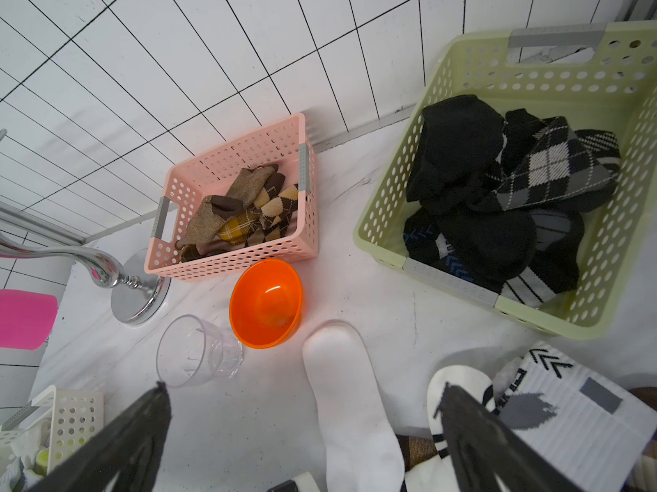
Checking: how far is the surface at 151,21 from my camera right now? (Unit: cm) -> 33.5cm
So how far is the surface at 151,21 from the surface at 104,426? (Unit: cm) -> 59.4cm
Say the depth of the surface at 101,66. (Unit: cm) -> 37.1cm
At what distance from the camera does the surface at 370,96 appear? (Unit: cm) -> 45.4cm
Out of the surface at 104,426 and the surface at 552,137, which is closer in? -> the surface at 552,137
